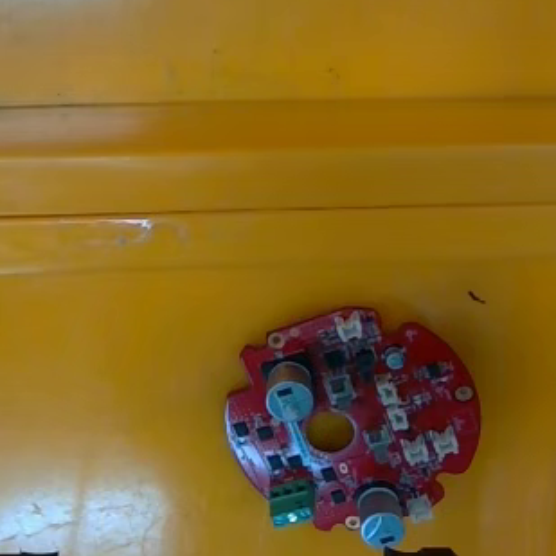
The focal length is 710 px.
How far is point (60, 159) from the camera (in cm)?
17.0
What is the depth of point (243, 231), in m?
0.18
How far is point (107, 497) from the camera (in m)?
0.27
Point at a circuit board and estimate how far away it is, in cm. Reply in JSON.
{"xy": [353, 420], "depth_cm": 25.8}
